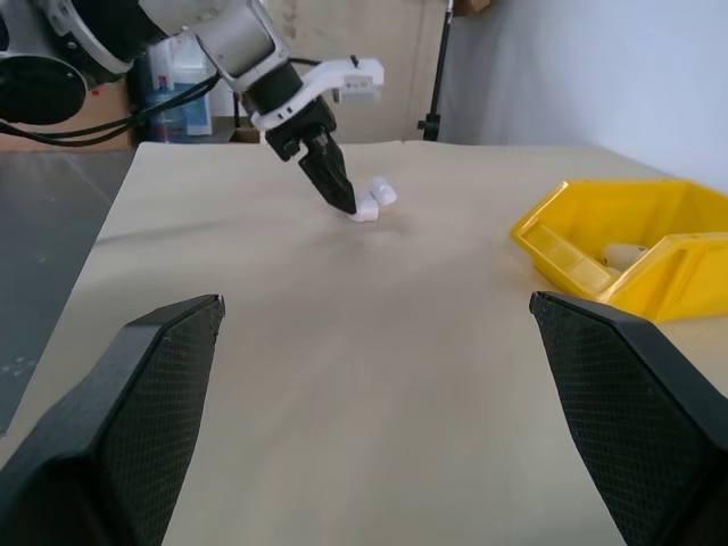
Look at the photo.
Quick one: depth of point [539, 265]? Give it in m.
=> 0.398 meters
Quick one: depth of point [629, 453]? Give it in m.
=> 0.068 meters
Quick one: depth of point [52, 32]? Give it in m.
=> 0.293 meters
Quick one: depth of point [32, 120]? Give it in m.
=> 0.310 meters
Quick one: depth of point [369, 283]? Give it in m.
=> 0.384 meters
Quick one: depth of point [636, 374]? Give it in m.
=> 0.067 meters
